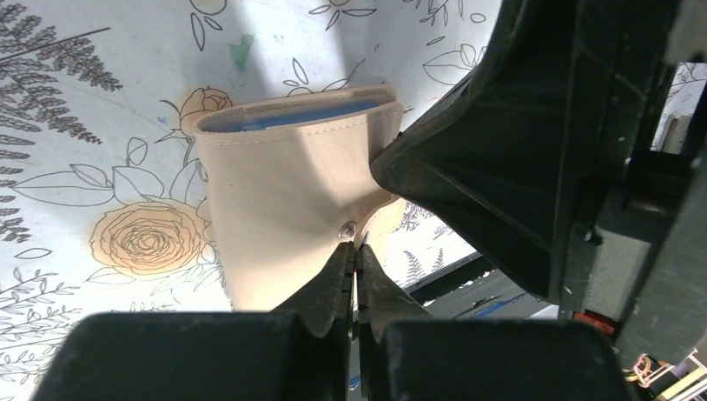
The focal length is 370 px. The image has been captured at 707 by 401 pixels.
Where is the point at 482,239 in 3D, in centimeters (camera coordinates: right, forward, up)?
(4.1, 11.8, -1.3)

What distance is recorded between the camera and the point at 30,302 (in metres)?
0.140

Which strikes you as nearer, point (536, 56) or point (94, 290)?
point (536, 56)

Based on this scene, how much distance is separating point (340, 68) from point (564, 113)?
0.275ft

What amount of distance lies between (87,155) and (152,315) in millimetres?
107

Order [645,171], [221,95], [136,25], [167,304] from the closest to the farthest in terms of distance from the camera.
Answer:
[645,171], [136,25], [221,95], [167,304]

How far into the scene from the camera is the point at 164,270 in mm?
156

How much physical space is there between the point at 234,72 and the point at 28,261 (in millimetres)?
98

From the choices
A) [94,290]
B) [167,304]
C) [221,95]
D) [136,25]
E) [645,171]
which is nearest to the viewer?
[645,171]

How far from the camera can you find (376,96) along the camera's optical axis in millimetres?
142

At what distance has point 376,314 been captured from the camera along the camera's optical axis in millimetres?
77

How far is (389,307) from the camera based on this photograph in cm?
8.2

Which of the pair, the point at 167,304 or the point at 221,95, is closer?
the point at 221,95

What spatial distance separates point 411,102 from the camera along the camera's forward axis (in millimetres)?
153

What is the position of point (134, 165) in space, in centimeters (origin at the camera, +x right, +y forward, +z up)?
(-7.3, 12.4, 1.1)

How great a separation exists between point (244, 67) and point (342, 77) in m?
0.034

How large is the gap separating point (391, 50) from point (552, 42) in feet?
0.266

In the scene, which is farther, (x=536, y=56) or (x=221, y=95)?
(x=221, y=95)

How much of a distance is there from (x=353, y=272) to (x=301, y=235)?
0.034 m

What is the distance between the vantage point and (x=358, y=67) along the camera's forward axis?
0.440 ft

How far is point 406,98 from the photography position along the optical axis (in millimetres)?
151

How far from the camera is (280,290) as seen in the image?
15.5 cm

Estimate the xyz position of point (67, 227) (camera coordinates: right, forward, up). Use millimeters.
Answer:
(-98, 128, -9)
